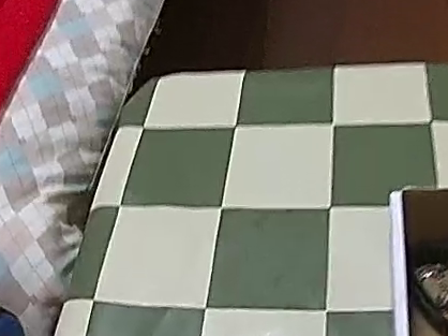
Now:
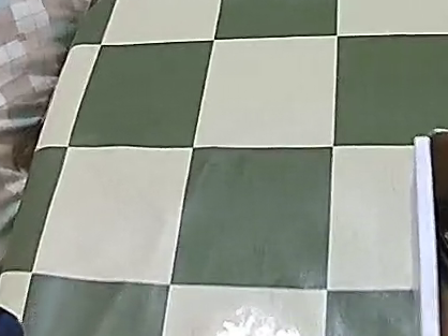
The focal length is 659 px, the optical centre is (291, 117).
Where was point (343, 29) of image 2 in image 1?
[338, 119]
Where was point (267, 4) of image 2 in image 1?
[277, 99]
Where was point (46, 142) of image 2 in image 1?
[101, 202]
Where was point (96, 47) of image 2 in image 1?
[140, 130]
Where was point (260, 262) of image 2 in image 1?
[276, 291]
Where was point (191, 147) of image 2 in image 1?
[220, 208]
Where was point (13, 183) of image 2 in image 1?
[69, 235]
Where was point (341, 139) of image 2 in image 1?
[336, 202]
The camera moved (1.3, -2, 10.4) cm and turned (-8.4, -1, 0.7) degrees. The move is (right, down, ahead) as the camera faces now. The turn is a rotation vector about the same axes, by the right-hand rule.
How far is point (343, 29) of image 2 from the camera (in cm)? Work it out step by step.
Match in image 1: (338, 119)
Lens distortion: small
Corrected for the turn = (338, 119) rotated by (8.4, 1, -0.7) degrees = (350, 21)
Parallax in y = 21 - 29 = -8 px, too small to triangulate
Depth by eye ≈ 38.9 cm
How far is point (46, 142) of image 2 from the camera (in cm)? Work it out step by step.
Match in image 1: (101, 202)
Lens distortion: too large to triangulate
Depth by eye ≈ 36.2 cm
